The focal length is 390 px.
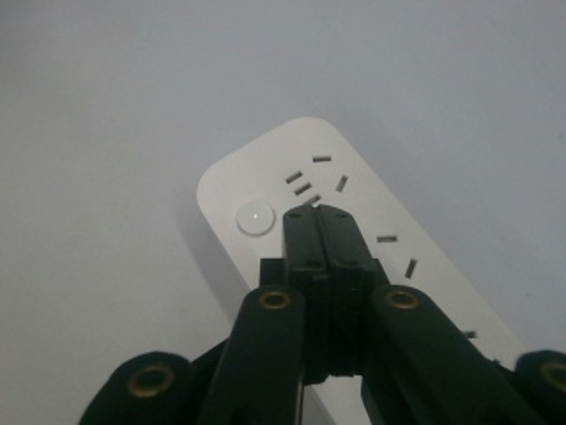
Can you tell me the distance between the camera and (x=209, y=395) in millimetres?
49

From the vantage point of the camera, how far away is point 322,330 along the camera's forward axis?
74mm

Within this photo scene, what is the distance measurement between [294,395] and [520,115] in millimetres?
213

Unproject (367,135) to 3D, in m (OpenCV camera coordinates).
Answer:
(0.044, -0.040, 0.202)

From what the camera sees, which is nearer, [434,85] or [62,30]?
[434,85]

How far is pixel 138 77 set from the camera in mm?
219

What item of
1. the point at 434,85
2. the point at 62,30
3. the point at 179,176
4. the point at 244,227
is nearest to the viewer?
the point at 244,227

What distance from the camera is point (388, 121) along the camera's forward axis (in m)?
0.205

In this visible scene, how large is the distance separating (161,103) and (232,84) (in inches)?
1.61

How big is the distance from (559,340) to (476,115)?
0.375 feet

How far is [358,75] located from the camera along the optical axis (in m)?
0.218

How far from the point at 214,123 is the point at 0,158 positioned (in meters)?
0.114

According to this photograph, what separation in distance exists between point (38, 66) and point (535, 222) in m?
0.282

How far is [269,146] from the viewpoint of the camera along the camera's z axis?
0.163m

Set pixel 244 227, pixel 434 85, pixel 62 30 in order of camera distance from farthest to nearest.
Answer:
pixel 62 30
pixel 434 85
pixel 244 227

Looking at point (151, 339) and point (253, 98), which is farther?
point (253, 98)

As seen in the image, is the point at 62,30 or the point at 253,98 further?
the point at 62,30

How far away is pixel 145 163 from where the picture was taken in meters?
0.196

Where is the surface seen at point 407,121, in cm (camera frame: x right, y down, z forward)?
(6.6, -4.8, 20.5)

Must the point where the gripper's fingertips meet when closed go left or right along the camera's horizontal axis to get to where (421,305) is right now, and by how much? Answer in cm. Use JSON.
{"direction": "right", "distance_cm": 1.8}

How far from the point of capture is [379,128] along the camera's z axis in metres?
0.204

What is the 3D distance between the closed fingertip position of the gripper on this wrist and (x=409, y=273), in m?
0.050

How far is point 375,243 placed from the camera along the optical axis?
5.69 inches

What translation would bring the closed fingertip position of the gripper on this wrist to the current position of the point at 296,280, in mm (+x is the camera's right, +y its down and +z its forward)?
(-4, 7, -38)

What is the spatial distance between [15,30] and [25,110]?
0.218ft

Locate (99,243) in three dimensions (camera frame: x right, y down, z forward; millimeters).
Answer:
(-86, 15, 179)

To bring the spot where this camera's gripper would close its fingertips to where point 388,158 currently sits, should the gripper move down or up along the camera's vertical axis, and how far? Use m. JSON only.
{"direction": "up", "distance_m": 0.034}
